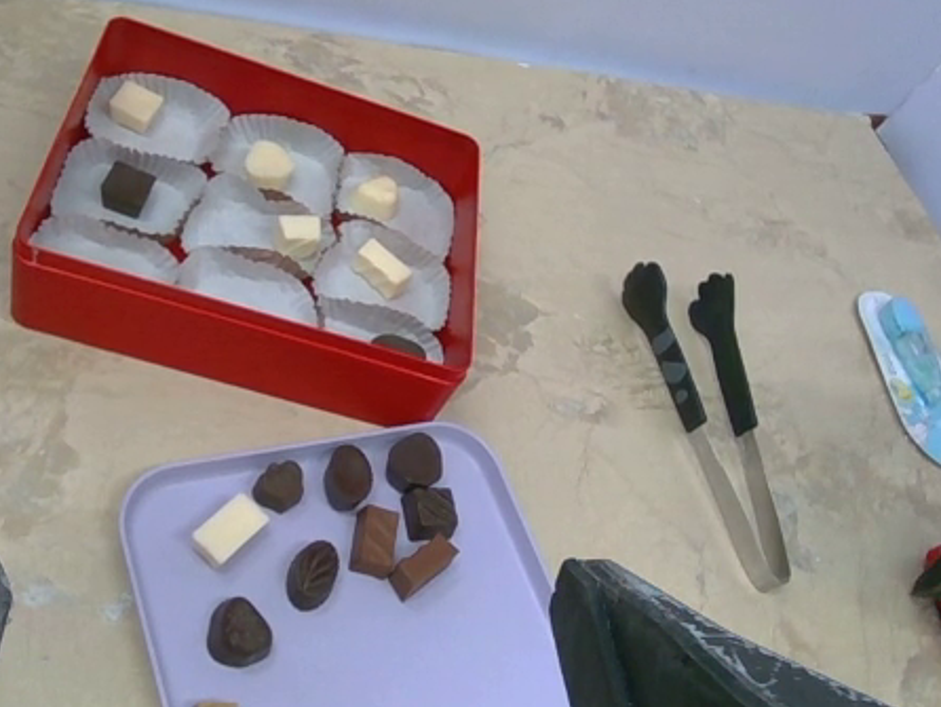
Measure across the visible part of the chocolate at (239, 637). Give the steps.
Actual size ≈ 3.1 cm
Edges: (239, 598), (239, 665)
Apparent size = 665 - 598 = 67 px
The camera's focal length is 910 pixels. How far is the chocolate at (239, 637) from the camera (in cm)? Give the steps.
Depth = focal length × actual size / apparent size = 910 × 3.1 / 67 = 42.1 cm
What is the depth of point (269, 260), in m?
0.537
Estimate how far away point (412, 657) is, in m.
0.460
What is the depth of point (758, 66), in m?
0.855
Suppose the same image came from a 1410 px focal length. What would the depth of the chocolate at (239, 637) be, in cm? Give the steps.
Depth = focal length × actual size / apparent size = 1410 × 3.1 / 67 = 65.2 cm
